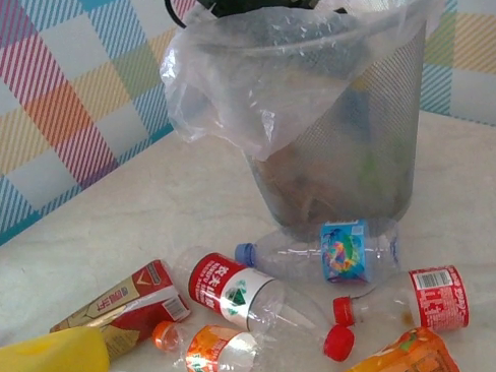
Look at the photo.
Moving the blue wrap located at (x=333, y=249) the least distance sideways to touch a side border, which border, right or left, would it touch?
right
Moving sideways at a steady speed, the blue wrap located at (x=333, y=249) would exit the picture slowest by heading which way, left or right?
left
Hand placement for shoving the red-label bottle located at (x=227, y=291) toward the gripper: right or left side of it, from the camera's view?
left
